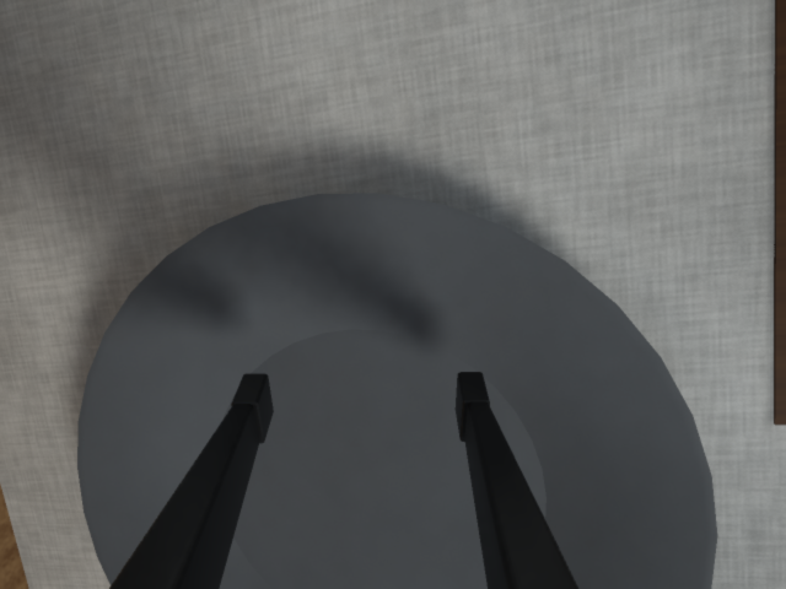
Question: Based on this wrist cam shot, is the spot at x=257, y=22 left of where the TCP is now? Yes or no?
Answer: Yes.

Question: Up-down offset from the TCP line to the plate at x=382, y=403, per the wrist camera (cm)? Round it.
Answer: 2 down

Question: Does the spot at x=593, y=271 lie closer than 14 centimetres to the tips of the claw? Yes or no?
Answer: Yes.

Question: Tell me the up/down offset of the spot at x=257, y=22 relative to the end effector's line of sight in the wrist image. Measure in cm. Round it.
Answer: 10 up

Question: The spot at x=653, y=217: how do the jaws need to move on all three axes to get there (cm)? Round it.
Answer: 9 to the right, 5 up, 3 forward

